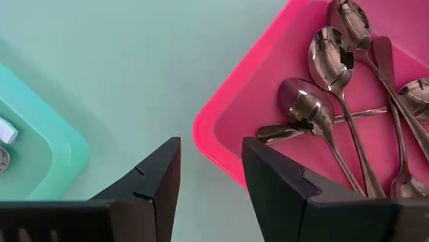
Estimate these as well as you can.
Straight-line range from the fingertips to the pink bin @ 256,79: 135 millimetres.
